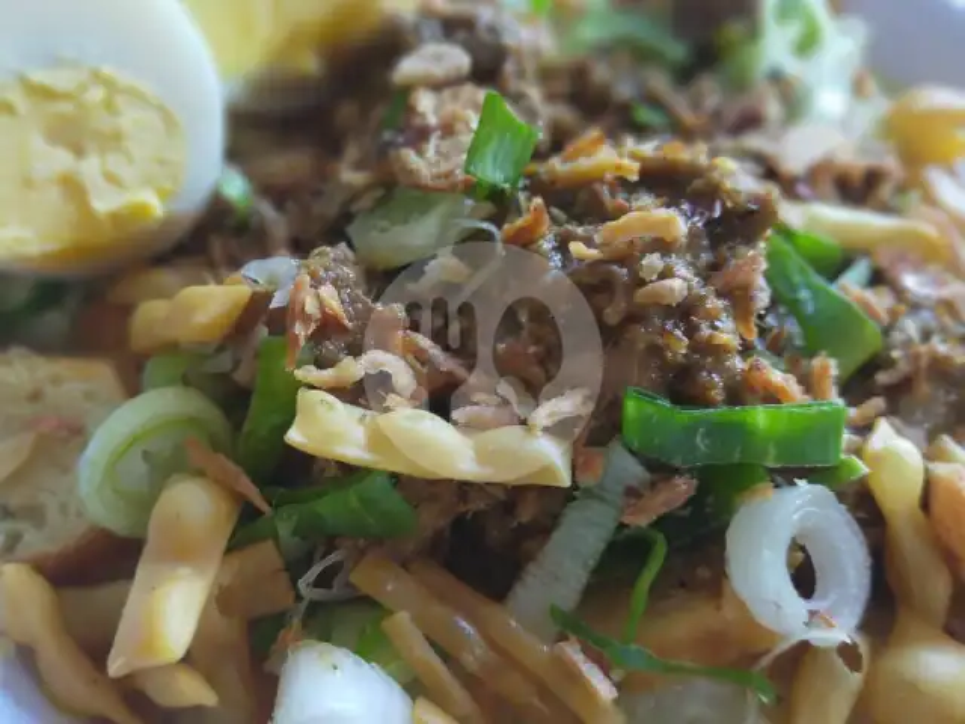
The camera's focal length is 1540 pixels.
The picture puts the sliced green onion at pixel 659,664 at a depth of 13.5 centimetres.
Judging by eye, the crispy fried onion at pixel 361,370 is 13.7 centimetres from the camera.
At its longest, the scallion ring at pixel 143,454 measures roughly 1.6 centimetres.
Along its longest axis, the crispy fried onion at pixel 361,370 measures 1.0 centimetres.
